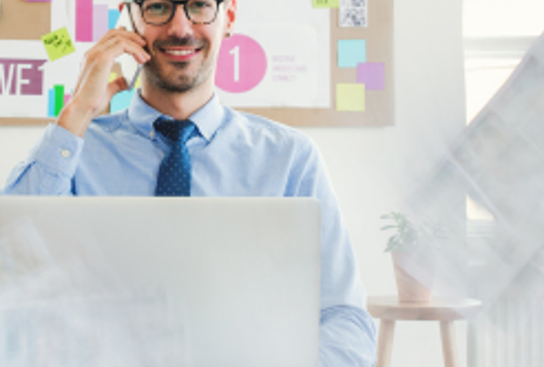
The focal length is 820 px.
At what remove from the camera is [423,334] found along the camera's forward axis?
278 cm

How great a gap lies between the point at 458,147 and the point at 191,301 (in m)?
0.38

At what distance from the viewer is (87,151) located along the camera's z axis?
5.86 feet

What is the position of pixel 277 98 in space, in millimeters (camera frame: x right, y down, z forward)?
(14, -284, 2724)

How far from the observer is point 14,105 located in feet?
8.57

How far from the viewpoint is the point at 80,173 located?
1.75 meters

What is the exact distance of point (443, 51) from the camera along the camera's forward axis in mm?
2777

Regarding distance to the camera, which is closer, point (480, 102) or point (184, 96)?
point (480, 102)

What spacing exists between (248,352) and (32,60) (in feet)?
6.38

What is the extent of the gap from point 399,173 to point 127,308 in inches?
10.9

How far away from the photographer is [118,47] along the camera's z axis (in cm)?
170

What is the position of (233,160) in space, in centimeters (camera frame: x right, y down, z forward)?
(-9, -5, 179)

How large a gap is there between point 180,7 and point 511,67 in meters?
1.27

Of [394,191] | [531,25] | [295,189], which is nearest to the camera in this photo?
[531,25]

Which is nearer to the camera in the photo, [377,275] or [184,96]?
[184,96]

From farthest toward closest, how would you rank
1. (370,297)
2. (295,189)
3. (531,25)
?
1. (370,297)
2. (295,189)
3. (531,25)

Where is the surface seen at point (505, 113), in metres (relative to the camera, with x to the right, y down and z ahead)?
(0.16, -0.05, 0.60)

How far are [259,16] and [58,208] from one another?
1922mm

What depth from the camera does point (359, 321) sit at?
1.42 m

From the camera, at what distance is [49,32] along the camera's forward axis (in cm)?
262

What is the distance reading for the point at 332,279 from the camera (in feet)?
4.97

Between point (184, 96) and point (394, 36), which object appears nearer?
point (184, 96)

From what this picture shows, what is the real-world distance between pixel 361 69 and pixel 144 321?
2.10 meters
